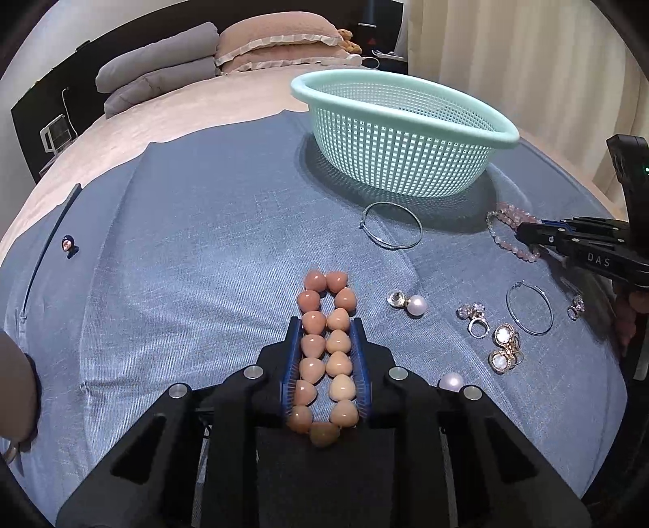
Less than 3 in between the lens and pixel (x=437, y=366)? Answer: no
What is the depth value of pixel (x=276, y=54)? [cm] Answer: 85.9 cm
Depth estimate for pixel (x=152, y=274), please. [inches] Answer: 5.3 in
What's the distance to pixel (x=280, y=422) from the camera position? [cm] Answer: 6.3 cm
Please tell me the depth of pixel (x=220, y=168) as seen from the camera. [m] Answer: 0.211 m
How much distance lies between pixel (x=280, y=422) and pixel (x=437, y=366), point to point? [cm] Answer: 8.3 cm
